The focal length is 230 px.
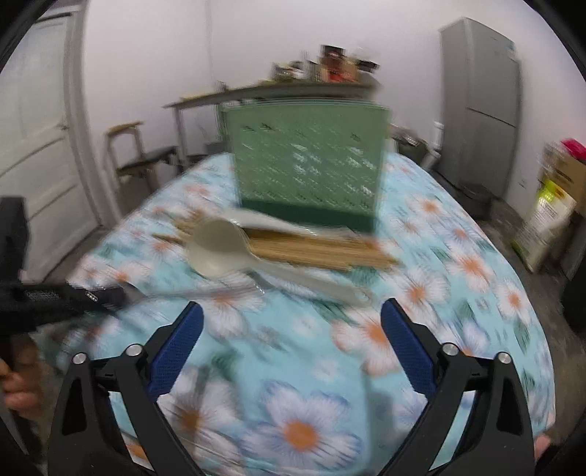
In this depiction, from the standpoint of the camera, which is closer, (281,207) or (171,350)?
(171,350)

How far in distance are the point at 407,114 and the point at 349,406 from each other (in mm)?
2417

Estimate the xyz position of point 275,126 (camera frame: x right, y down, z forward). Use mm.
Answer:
(-16, -122, 216)

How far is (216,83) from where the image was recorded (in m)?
2.03

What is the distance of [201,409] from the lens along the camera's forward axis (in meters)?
0.10

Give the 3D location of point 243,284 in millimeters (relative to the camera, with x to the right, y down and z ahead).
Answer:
(-40, 36, 185)

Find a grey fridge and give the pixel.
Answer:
[480, 106]

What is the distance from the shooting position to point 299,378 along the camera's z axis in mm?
120

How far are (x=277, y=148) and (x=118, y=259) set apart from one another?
23.1cm

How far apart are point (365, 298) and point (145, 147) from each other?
6.352 ft

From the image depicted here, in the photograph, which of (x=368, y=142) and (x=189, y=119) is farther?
(x=189, y=119)

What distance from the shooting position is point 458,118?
1307mm

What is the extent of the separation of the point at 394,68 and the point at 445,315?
237.5cm

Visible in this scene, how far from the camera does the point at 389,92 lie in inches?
66.03

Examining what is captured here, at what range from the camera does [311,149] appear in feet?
0.72

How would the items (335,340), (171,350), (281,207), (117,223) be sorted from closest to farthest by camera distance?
(171,350) → (335,340) → (281,207) → (117,223)

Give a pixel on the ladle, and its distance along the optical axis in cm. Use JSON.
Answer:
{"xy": [219, 249], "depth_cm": 20.6}

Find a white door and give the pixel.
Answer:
(37, 139)

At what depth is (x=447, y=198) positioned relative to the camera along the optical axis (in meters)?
0.31

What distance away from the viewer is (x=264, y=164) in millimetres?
247
